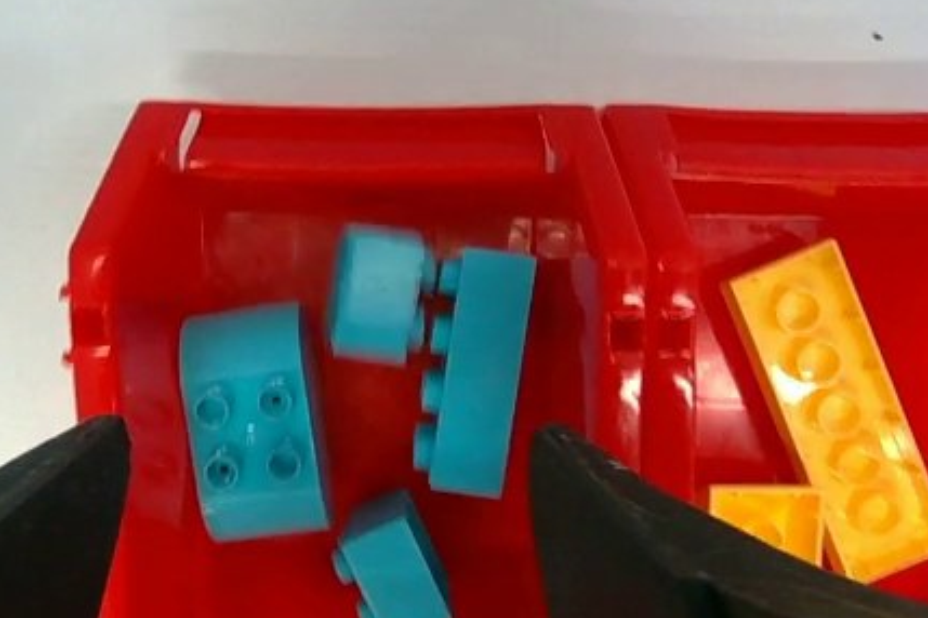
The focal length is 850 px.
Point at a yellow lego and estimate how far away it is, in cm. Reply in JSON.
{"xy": [797, 307], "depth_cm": 23.1}
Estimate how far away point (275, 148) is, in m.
0.204
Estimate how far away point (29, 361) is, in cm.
25.6
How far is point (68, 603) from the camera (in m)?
0.120
